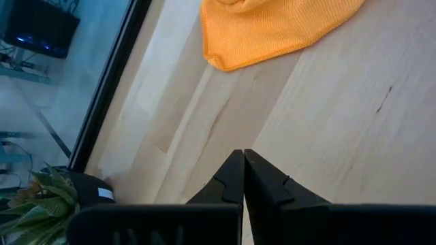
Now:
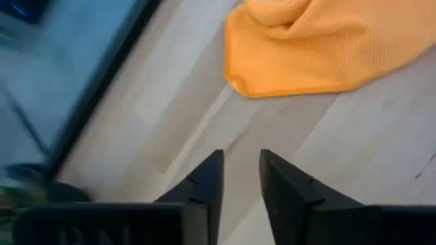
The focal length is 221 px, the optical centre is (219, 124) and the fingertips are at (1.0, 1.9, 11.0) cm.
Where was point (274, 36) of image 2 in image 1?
[237, 11]
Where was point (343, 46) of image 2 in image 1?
[293, 5]
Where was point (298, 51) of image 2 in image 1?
[258, 19]
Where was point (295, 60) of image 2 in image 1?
[257, 28]
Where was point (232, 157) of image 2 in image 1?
[217, 130]
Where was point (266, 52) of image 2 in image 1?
[233, 27]
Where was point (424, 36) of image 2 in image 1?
out of view
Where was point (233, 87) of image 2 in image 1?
[213, 65]
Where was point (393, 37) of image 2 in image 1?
out of view
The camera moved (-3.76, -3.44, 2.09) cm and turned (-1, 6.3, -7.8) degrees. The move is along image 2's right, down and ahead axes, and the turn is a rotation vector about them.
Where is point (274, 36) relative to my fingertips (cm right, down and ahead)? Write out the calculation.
In image 1: (237, 11)
Lens distortion: small
Corrected for the turn = (237, 11) rotated by (1, -6.3, 7.8) degrees = (228, 9)
Disparity in x = 228 − 274 = -46 px
Pixels from centre = 228 − 219 = 9 px
Depth = (focal length × move right − pixels from centre × move ahead) ÷ disparity = (221 × (-3.76) − 9 × 2.09) ÷ (-46) = (-830.96 − 18.81) ÷ (-46) = -849.77 ÷ (-46) = 18.5 cm
Right of the camera = (x − centre x) × depth ÷ focal length = (274 − 219) × 18.5 ÷ 221 = 4.6 cm
Down from the camera = (y − centre y) × depth ÷ focal length = (36 − 124) × 18.5 ÷ 221 = -7.4 cm
From the fingertips = (right, down, depth) − fingertips = (4.6, -7.4, 18.5) − (1.0, 1.9, 11.0) = (3.6, -9.3, 7.5) cm
Between the fingers? no
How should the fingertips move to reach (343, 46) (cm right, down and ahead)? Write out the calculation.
In image 1: (293, 5)
Lens distortion: small
Corrected for the turn = (293, 5) rotated by (1, -6.3, 7.8) degrees = (283, 13)
Disparity in x = 283 − 343 = -60 px
Pixels from centre = 283 − 219 = 64 px
Depth = (focal length × move right − pixels from centre × move ahead) ÷ disparity = (221 × (-3.76) − 64 × 2.09) ÷ (-60) = (-830.96 − 133.76) ÷ (-60) = -964.72 ÷ (-60) = 16.1 cm
Right of the camera = (x − centre x) × depth ÷ focal length = (343 − 219) × 16.1 ÷ 221 = 9.0 cm
Down from the camera = (y − centre y) × depth ÷ focal length = (46 − 124) × 16.1 ÷ 221 = -5.7 cm
From the fingertips = (right, down, depth) − fingertips = (9.0, -5.7, 16.1) − (1.0, 1.9, 11.0) = (8.0, -7.6, 5.1) cm
Between the fingers? no
